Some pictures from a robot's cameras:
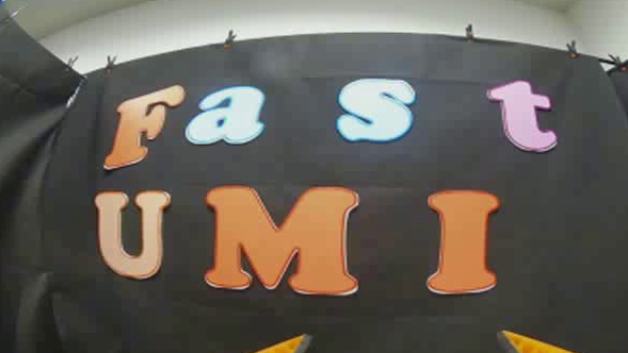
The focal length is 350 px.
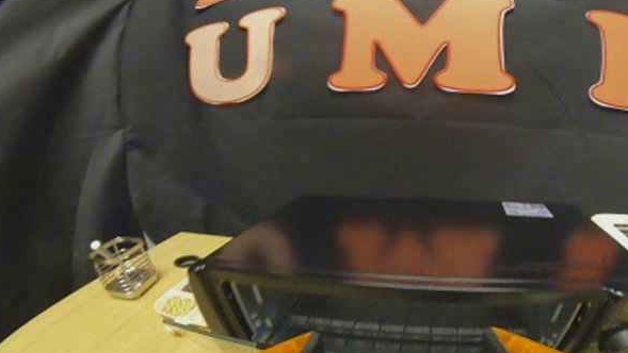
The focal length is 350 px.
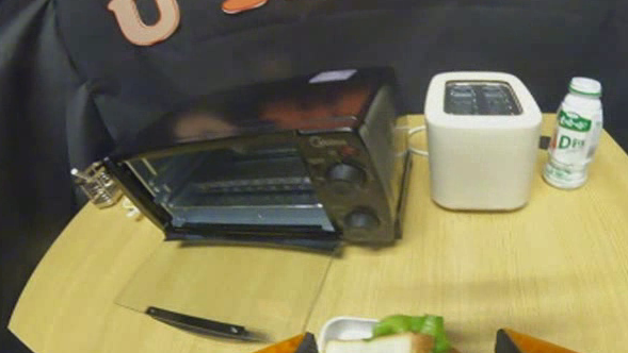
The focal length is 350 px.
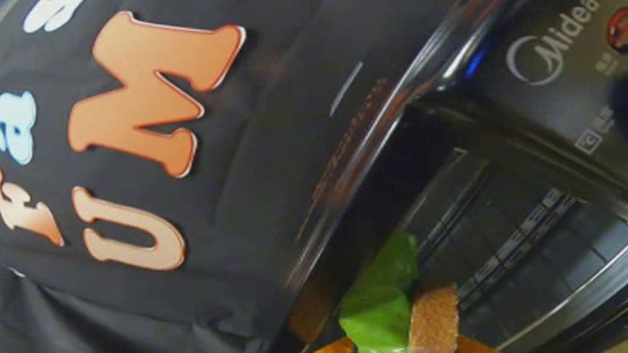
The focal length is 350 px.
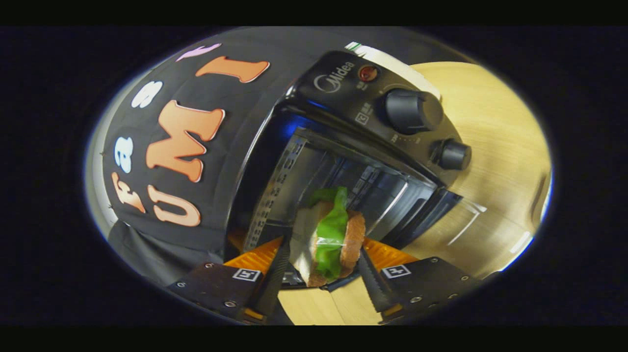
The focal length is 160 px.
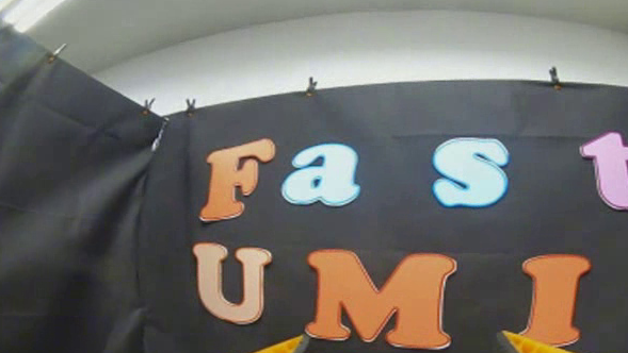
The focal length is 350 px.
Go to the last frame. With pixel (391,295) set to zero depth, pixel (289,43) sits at 190 cm.
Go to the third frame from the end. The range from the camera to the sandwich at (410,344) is 9 cm.
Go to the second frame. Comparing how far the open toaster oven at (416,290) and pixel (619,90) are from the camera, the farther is pixel (619,90).
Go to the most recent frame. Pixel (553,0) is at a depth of 210 cm.
